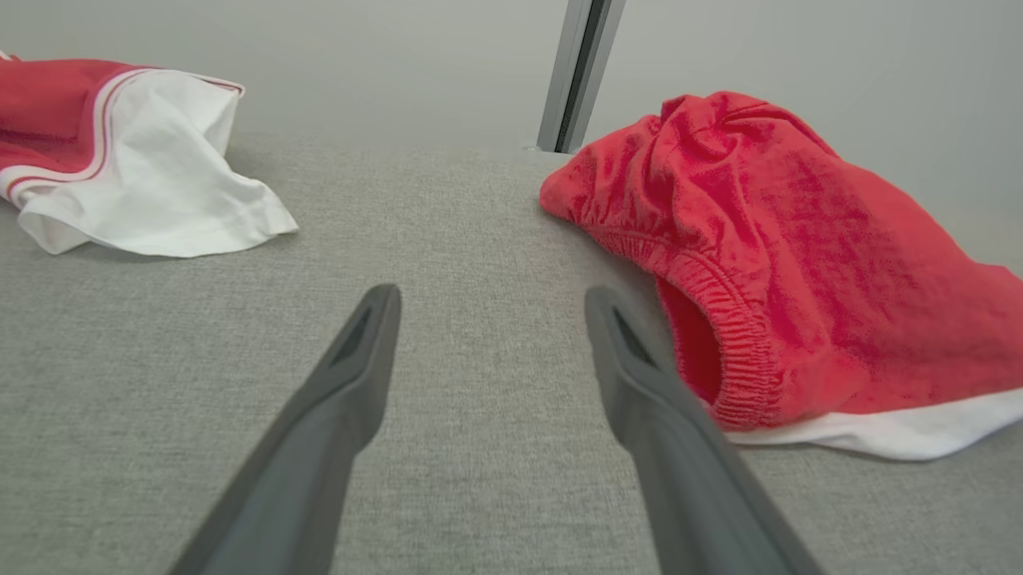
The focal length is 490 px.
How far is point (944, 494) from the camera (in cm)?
18.9
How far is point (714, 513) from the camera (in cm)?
6.0
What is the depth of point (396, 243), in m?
0.256
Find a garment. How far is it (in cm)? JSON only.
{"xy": [866, 344], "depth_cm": 20.7}
